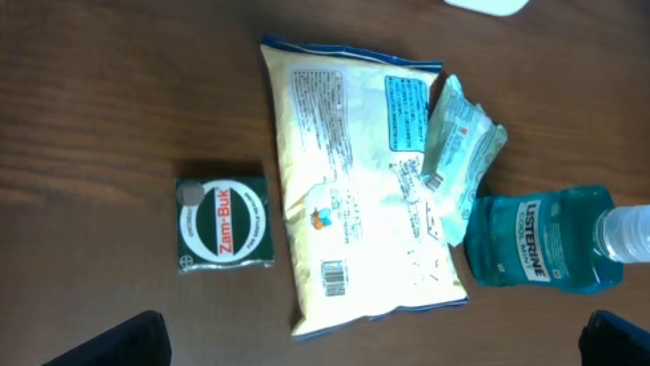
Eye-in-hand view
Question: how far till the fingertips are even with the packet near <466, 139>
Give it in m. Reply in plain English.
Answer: The axial distance from the jaws to the packet near <466, 139> is 0.269m.

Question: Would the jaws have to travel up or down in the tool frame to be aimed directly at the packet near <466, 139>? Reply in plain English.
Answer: In the tool frame, pointing straight at the packet near <466, 139> requires the gripper to move down.

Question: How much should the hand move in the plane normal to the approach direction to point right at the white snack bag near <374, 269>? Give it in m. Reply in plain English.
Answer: The alignment correction needed for the white snack bag near <374, 269> in the gripper's frame is 0.003m to the right and 0.115m down.

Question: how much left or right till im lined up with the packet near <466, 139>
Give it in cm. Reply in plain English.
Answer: Relative to the jaws, the side-to-side position of the packet near <466, 139> is 7.9cm to the right.

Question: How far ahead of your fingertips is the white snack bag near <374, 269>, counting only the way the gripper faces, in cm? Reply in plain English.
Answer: Along the gripper's pointing direction, the white snack bag near <374, 269> lies ahead of the fingertips by 17.5cm.

